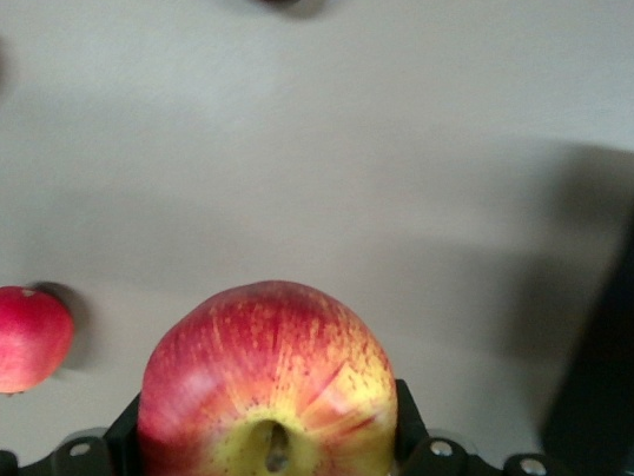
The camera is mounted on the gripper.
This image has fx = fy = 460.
How far do you reckon pixel (460, 291) is from pixel (199, 202), in centimetres? Tell me briefly.
=> Pixel (460, 291) and pixel (199, 202) sit about 20.0 cm from each other.
Which one is farther, camera-wise: pixel (460, 291) or pixel (358, 400)? Tell me briefly.
=> Of pixel (460, 291) and pixel (358, 400), the camera is farther from pixel (460, 291).
From the camera's viewpoint, is pixel (368, 351) closer in than pixel (199, 202)? (yes/no)
=> yes
which one closer to camera, pixel (160, 30) or pixel (623, 464)? Tell me briefly.
=> Between pixel (623, 464) and pixel (160, 30), the nearer to the camera turns out to be pixel (623, 464).
